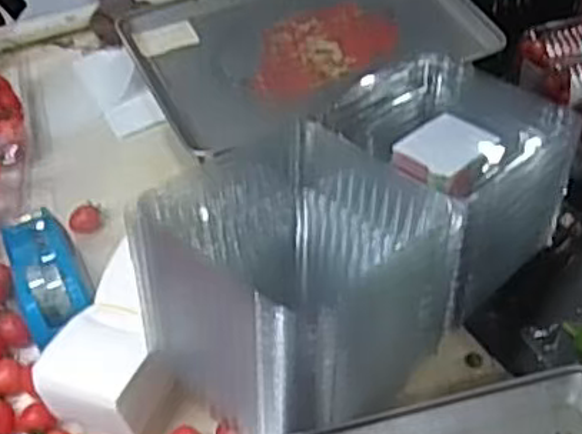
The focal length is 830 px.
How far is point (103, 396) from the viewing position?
0.66m

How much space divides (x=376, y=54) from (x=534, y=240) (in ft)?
0.83

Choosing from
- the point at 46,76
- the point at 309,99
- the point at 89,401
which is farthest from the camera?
the point at 46,76

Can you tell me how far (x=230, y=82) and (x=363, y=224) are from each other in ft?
0.81

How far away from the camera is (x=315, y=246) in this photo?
0.70 metres

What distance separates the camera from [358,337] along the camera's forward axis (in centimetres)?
69.8

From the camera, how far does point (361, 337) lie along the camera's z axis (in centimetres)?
69.6

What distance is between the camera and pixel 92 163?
0.95 meters

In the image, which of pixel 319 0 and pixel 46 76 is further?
pixel 46 76

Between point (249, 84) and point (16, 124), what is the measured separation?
0.26 meters

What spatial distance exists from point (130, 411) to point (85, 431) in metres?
0.10

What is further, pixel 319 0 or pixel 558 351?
pixel 319 0

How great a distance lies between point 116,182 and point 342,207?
0.33 meters

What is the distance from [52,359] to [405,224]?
0.30 m

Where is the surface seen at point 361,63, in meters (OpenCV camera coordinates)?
(0.072, -0.153, 0.842)

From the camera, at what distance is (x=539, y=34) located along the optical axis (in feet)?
4.06

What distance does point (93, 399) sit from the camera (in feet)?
2.16

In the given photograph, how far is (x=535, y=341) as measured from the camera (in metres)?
0.69

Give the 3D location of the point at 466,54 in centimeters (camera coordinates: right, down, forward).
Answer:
(17.5, -16.1, 82.3)

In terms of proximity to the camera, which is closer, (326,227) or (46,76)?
(326,227)

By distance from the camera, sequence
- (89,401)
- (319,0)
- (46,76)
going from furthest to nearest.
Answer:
(46,76) > (319,0) > (89,401)

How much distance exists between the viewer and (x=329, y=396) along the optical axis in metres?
0.72

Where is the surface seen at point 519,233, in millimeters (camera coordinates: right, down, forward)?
(195, 14, 692)
